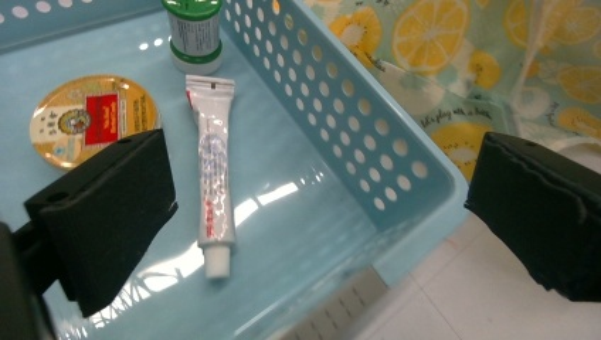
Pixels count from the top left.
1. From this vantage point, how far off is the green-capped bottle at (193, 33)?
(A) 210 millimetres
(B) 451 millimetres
(A)
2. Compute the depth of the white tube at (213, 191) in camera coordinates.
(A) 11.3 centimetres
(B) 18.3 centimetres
(B)
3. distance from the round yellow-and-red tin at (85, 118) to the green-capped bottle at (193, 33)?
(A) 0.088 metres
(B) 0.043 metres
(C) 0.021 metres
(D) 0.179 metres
(A)
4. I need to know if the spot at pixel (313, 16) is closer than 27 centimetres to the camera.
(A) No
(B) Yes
(B)
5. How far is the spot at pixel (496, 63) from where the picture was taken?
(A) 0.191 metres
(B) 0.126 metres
(A)
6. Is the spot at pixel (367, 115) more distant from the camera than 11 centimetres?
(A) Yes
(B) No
(A)
